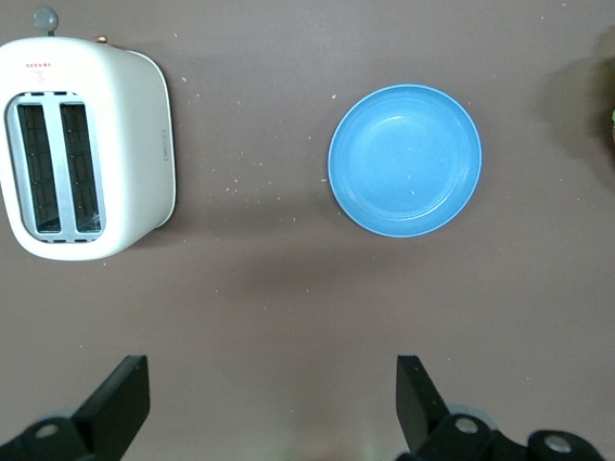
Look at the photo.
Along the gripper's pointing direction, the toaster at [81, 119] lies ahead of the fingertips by 28.7 cm.
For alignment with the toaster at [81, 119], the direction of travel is left.
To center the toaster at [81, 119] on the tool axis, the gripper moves 22.0 cm left and 12.7 cm up.
